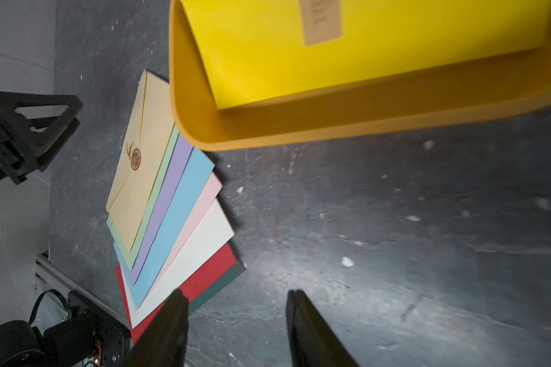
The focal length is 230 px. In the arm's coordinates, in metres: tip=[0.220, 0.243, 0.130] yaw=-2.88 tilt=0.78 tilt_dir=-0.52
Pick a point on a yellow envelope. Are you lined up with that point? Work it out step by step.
Yellow envelope: pixel (152, 120)
Going straight down, the gripper lands at: (324, 239)
Error right in the image ≈ -0.227 m
Error up in the image ≈ 0.121 m
Image right, in the arm's axes = (cos(yaw), sin(yaw)) = (cos(-2.88), sin(-2.88)) = (-0.966, -0.259)
Image up, in the arm's axes = (-sin(yaw), cos(yaw)) = (0.259, -0.966)
Move = error right × image right + error up × image up = -0.227 × (-0.966, -0.259) + 0.121 × (0.259, -0.966) = (0.251, -0.058) m
Target = tip + move = (0.220, 0.243) + (0.251, -0.058) = (0.471, 0.185) m
Length of the move = √(0.251² + (-0.058)²) = 0.258 m
Lined up (within 0.02 m)? 0.258 ≥ 0.02, so no
